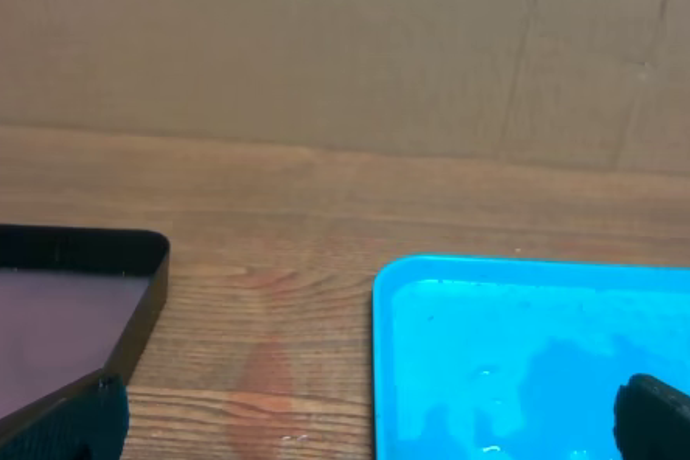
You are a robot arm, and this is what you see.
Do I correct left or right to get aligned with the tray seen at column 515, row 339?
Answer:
Right.
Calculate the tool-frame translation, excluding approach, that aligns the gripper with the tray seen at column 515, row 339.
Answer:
Right 3.8 in; down 6.1 in.
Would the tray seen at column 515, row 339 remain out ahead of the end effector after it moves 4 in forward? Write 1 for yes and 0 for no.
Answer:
1
